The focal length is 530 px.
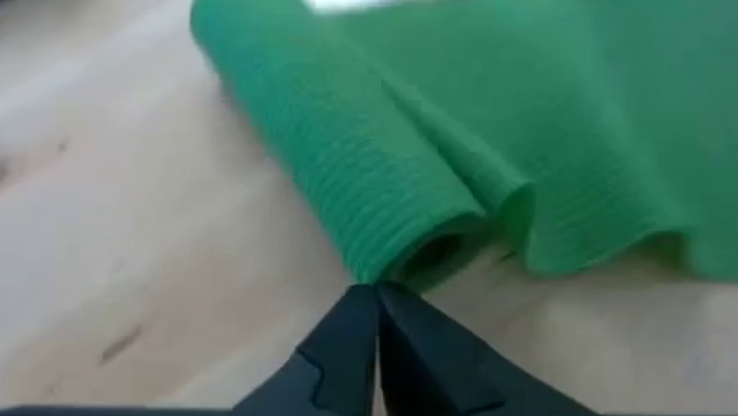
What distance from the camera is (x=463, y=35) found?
6.21 inches

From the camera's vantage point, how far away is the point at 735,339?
0.388 ft

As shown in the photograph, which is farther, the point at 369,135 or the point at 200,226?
the point at 200,226

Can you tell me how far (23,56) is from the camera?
0.617 feet

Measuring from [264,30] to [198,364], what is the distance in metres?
0.087

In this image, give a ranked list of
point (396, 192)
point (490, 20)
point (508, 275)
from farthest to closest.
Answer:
point (490, 20) → point (508, 275) → point (396, 192)

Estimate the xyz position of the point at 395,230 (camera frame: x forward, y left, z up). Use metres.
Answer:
(0.103, -0.005, -0.004)

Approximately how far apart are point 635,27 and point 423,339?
0.122 metres

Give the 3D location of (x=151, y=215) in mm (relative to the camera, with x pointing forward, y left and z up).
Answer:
(148, 63, -2)

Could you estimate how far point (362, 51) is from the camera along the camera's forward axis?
141mm

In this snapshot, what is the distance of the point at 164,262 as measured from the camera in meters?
0.141

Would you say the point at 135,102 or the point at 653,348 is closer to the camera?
the point at 653,348

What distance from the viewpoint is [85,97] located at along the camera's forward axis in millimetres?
174

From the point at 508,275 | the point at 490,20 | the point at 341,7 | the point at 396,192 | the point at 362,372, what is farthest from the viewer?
the point at 341,7

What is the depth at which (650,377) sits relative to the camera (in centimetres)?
11.6

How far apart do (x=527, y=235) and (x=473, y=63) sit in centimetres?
5.6

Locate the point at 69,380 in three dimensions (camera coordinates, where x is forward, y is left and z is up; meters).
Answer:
(0.127, 0.076, -0.044)

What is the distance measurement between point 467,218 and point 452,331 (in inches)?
1.20

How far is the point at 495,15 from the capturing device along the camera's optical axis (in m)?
0.160

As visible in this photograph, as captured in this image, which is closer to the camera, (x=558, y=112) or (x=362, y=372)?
(x=362, y=372)

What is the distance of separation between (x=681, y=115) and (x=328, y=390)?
0.394 ft

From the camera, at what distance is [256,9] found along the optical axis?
14.1 cm

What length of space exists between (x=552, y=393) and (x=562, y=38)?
11.4 cm
